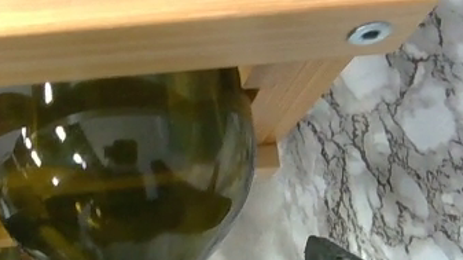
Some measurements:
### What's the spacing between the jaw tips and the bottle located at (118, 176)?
Approx. 36 mm.

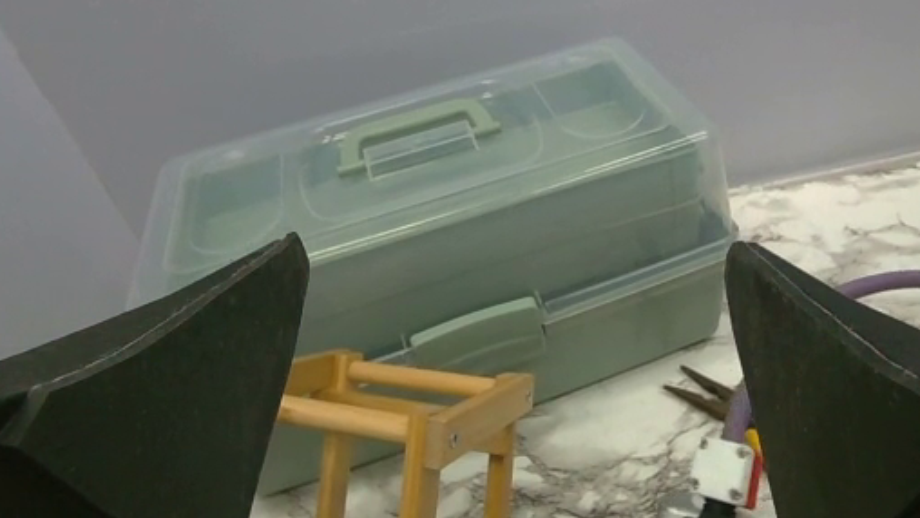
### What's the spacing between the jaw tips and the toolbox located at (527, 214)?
Approx. 328 mm.

